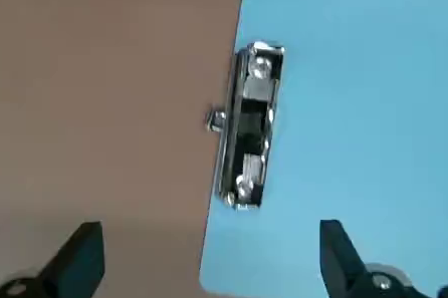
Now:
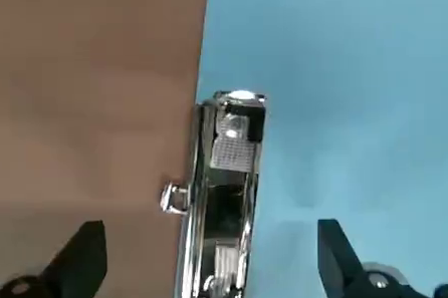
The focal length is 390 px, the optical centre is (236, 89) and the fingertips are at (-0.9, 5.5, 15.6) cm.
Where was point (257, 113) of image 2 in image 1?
[277, 59]
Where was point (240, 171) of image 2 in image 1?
[263, 100]
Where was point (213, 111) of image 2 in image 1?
[246, 57]
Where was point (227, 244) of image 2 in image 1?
[252, 153]
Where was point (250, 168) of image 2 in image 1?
[271, 98]
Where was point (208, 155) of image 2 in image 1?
[241, 88]
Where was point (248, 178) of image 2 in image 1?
[269, 106]
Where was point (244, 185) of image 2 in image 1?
[266, 111]
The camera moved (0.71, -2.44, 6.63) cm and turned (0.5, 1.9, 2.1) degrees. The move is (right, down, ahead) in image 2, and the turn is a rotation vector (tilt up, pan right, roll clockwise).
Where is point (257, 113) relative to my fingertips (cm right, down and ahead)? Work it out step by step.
Same point in image 1: (277, 59)
Lens distortion: small
Without the rotation = (277, 59) rotated by (-0.5, -1.9, -2.1) degrees = (263, 61)
Disparity in y = 61 - 113 = -52 px
Pixels from centre = 61 - 89 = -28 px
Depth = (focal length × move down - pixels from centre × move ahead) / disparity = (390 × (-2.44) - (-28) × 6.63) / (-52) = (-951.6 - (-185.64)) / (-52) = -765.96 / (-52) = 14.7 cm
Right of the camera = (x - centre x) × depth / focal length = (257 - 236) × 14.7 / 390 = 0.8 cm
Down from the camera = (y - centre y) × depth / focal length = (113 - 89) × 14.7 / 390 = 0.9 cm
Offset = (right, down, depth) - fingertips = (0.8, 0.9, 14.7) - (-0.9, 5.5, 15.6) = (1.7, -4.6, -0.9) cm
If I closed now, would that point be between the fingertips? no
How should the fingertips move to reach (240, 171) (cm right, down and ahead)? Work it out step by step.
Same point in image 1: (263, 100)
Lens distortion: small
Without the rotation = (263, 100) rotated by (-0.5, -1.9, -2.1) degrees = (250, 103)
Disparity in y = 103 - 171 = -68 px
Pixels from centre = 103 - 89 = 14 px
Depth = (focal length × move down - pixels from centre × move ahead) / disparity = (390 × (-2.44) - 14 × 6.63) / (-68) = (-951.6 - 92.82) / (-68) = -1044.42 / (-68) = 15.4 cm
Right of the camera = (x - centre x) × depth / focal length = (240 - 236) × 15.4 / 390 = 0.2 cm
Down from the camera = (y - centre y) × depth / focal length = (171 - 89) × 15.4 / 390 = 3.2 cm
Offset = (right, down, depth) - fingertips = (0.2, 3.2, 15.4) - (-0.9, 5.5, 15.6) = (1.1, -2.3, -0.2) cm
If I closed now, would that point be between the fingertips? no
